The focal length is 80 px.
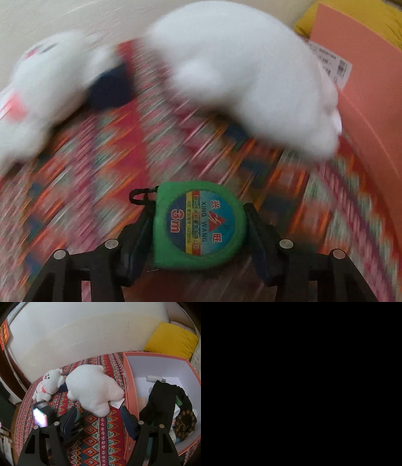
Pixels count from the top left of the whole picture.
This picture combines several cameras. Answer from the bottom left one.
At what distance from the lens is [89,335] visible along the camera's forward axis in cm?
44.0

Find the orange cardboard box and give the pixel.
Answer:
(130, 390)

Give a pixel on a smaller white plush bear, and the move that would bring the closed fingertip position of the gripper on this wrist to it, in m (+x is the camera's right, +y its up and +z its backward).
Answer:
(50,385), offset (-0.230, 0.046, -0.188)

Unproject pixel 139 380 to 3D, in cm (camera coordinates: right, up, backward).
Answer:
(17.1, 3.1, -29.0)

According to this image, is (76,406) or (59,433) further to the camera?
(76,406)

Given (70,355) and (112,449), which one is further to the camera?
(70,355)

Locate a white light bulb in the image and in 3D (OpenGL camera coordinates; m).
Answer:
[155, 378], at (0.237, 0.037, -0.255)

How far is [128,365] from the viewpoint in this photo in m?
0.182

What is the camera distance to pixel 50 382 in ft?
1.032

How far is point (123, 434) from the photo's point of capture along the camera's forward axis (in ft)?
0.625

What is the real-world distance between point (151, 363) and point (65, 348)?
563 mm

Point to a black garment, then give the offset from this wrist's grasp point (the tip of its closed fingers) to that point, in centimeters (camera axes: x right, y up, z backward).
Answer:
(162, 400), offset (19.2, -0.3, -4.5)

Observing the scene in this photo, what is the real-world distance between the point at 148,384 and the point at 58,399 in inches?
16.31

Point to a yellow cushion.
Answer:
[172,340]

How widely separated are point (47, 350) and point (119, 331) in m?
0.576

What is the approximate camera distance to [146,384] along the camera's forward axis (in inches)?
10.58

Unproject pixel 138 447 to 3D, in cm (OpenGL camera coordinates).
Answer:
(3.1, -4.7, -4.1)

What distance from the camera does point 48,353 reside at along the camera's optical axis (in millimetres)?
498

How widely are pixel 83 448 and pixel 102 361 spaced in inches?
17.55

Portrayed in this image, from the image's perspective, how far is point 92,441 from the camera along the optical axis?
200 mm

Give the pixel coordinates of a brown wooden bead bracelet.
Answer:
[184,424]

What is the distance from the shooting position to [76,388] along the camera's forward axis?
236mm

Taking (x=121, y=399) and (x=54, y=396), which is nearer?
(x=121, y=399)
